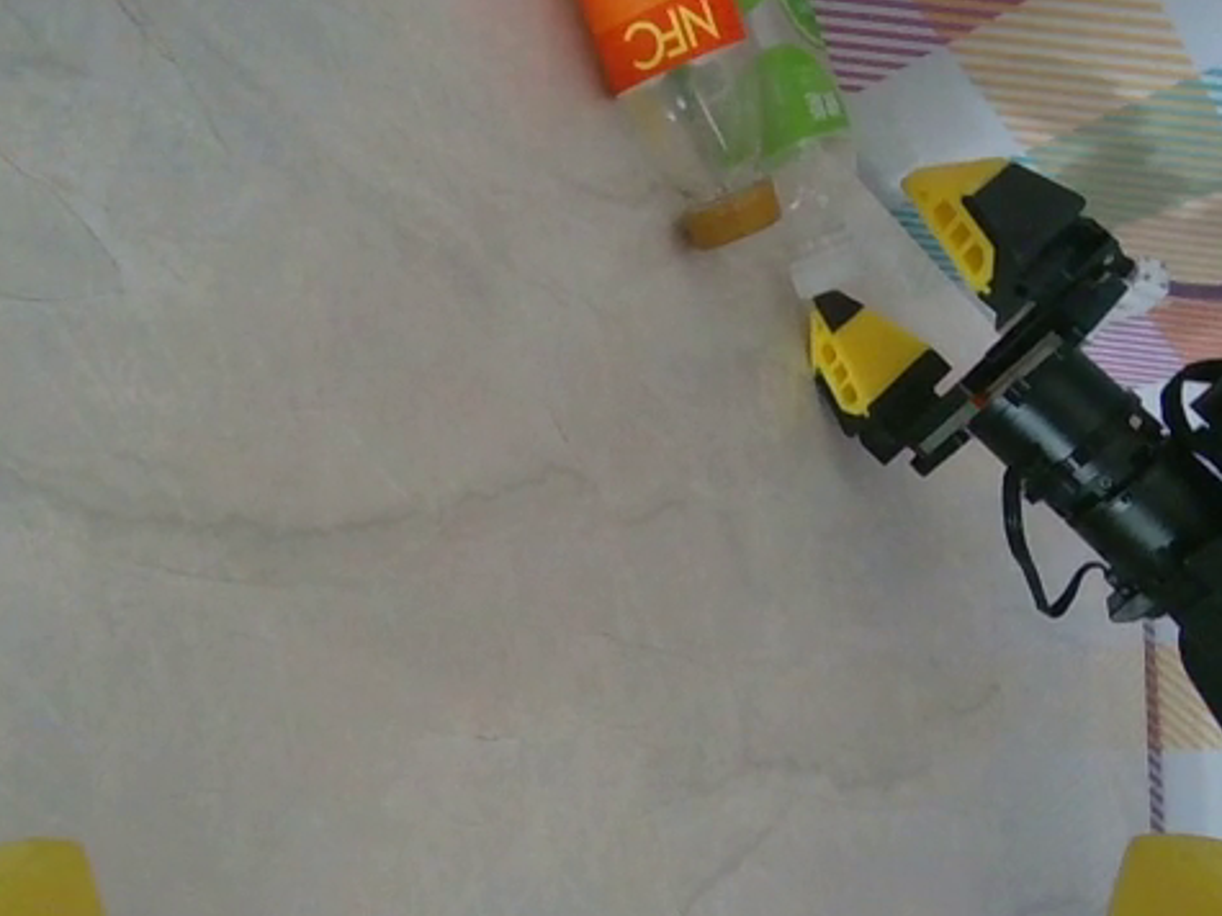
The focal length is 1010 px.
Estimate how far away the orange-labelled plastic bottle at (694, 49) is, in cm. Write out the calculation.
Actual size ≈ 5.8 cm
Edges: (605, 80), (744, 32)
Size in pixels = sqrt((744 - 605)^2 + (80 - 32)^2) = 147 px
Depth = focal length * actual size / size in pixels = 1010 * 5.8 / 147 = 39.9 cm
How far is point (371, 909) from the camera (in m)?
0.288
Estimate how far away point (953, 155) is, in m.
0.565
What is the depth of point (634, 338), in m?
0.413
